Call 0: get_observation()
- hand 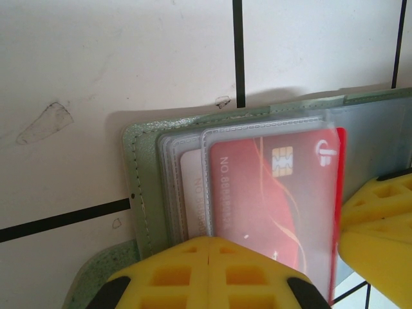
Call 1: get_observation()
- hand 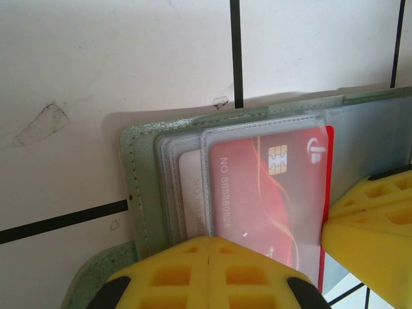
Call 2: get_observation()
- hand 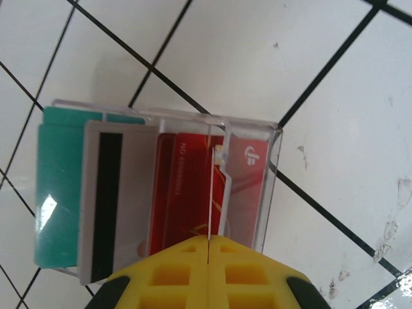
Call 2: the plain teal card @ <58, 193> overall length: 8.2 cm
